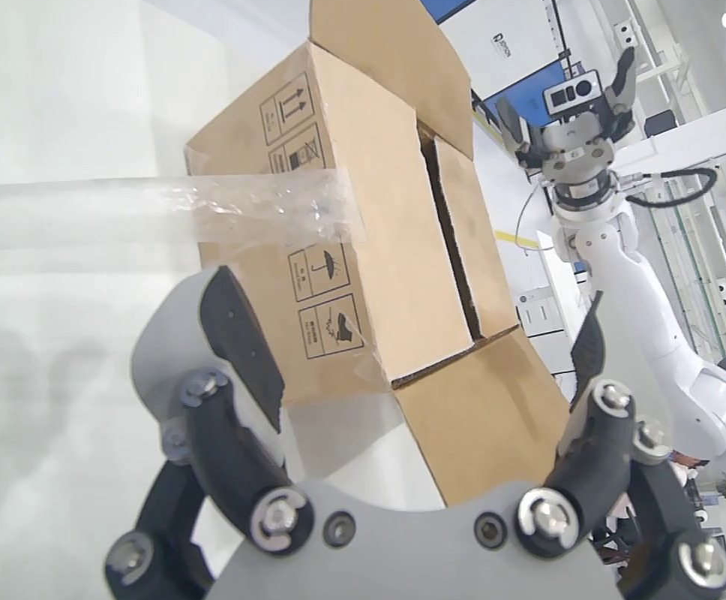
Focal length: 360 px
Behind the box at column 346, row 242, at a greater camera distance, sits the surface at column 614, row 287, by 166 mm.
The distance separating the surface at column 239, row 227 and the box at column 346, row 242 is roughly 59 mm.
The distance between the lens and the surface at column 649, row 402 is 78 mm.
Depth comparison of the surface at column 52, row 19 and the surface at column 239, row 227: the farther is the surface at column 52, row 19.
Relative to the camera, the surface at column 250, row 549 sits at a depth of 60 mm.
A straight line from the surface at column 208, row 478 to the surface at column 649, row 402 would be 98 mm long.
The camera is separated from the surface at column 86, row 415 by 239 mm.
